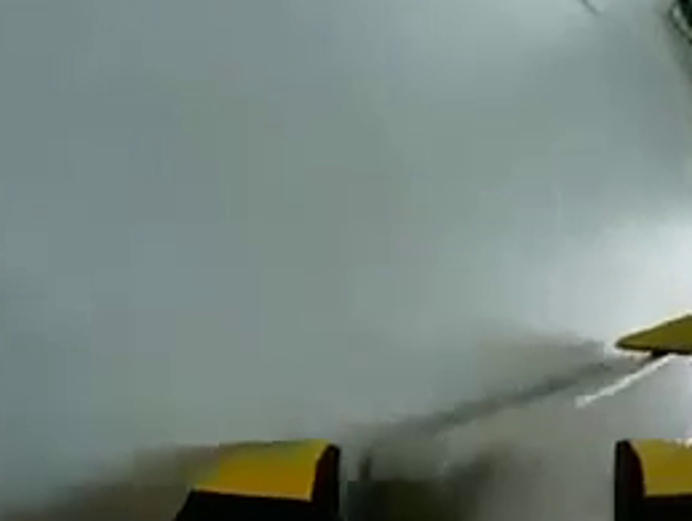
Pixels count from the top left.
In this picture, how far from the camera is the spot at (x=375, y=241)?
18.6 cm

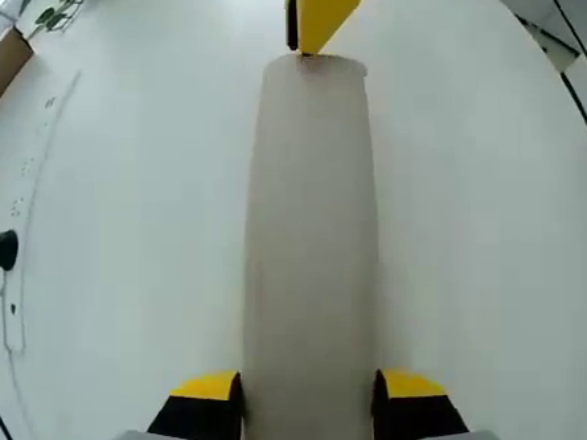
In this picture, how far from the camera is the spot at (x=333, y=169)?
10.6 cm

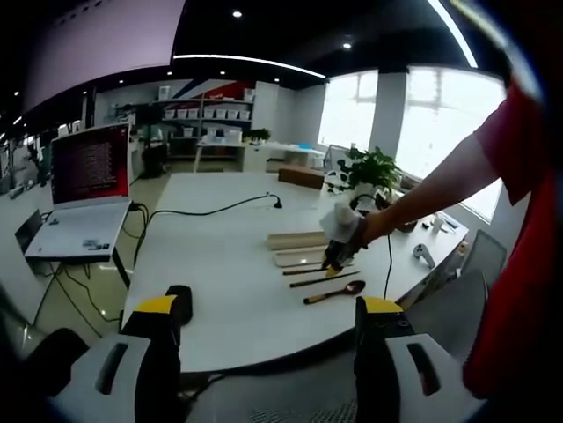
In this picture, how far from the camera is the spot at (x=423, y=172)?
202.7 cm

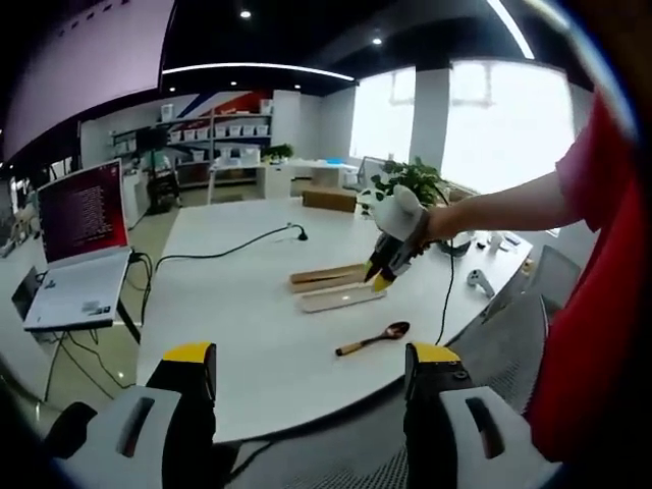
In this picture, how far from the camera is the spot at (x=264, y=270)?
61.8 cm

